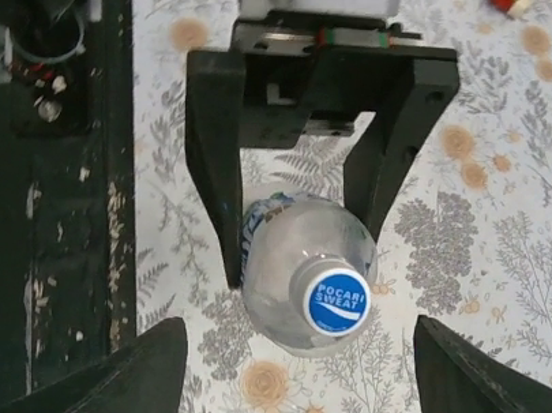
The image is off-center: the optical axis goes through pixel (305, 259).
[request] Roughly where is the bottle relative to the camera, in metres? Use x forward, y right, z up for the axes and give x, y, z.
[reply] (0.232, 0.002, 0.000)
